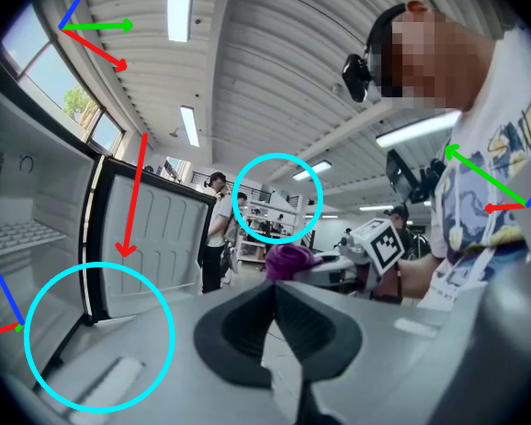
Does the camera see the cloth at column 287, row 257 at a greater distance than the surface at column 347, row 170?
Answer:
No
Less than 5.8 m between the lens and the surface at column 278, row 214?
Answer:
Yes
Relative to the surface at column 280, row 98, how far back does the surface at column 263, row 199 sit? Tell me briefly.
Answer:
About 2.91 m further away.
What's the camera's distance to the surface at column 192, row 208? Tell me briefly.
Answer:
I'd estimate 0.45 m.
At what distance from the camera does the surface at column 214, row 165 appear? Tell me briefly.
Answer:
About 3.84 m.
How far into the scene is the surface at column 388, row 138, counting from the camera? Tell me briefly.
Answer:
1.26 m from the camera.
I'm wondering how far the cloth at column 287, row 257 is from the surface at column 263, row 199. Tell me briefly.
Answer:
Best guess: 4.30 m.
